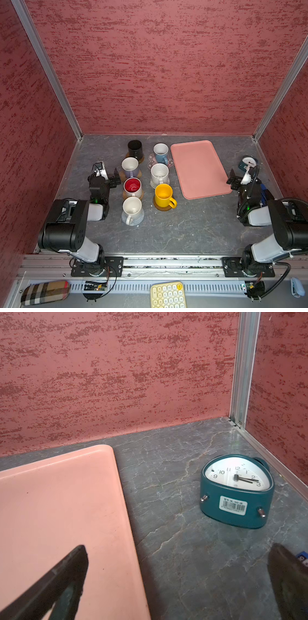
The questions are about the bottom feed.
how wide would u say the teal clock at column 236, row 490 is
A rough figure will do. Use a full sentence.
A gripper closing on the teal clock at column 236, row 490 needs an opening of about 8 cm.
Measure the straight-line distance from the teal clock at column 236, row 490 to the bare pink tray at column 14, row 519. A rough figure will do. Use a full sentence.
Between the teal clock at column 236, row 490 and the bare pink tray at column 14, row 519, the distance is 31 cm.
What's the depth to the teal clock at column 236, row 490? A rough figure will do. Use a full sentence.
The camera is separated from the teal clock at column 236, row 490 by 21 cm.
